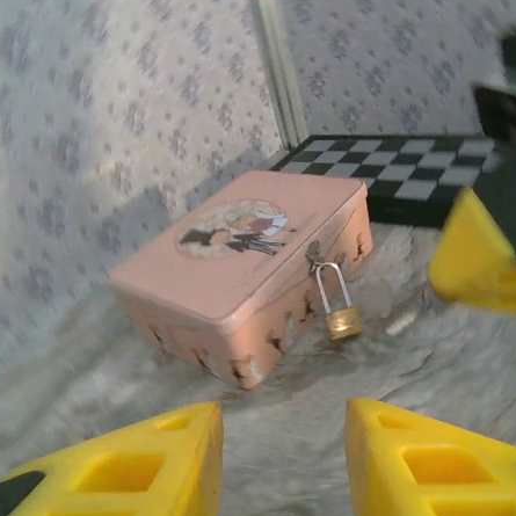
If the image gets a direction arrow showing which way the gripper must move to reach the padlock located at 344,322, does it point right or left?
right

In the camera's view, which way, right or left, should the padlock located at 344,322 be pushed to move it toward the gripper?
left

